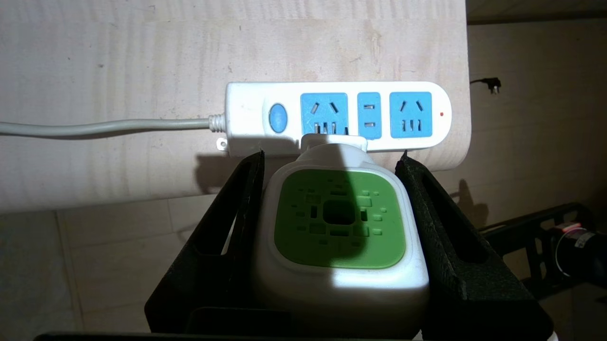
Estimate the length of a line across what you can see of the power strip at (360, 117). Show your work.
Physical size ~ 17.1 cm
Edge pixels: (224, 119), (451, 117)
Size in the image = sqrt((451 - 224)**2 + (119 - 117)**2) = 227 px
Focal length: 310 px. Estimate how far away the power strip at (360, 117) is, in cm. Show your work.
Depth = focal length * physical size / size in the image = 310 * 17.1 / 227 = 23.4 cm
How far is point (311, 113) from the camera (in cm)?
22.3
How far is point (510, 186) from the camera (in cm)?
117.6
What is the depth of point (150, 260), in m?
0.95
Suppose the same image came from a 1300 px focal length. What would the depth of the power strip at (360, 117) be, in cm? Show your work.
Depth = focal length * physical size / size in the image = 1300 * 17.1 / 227 = 97.9 cm
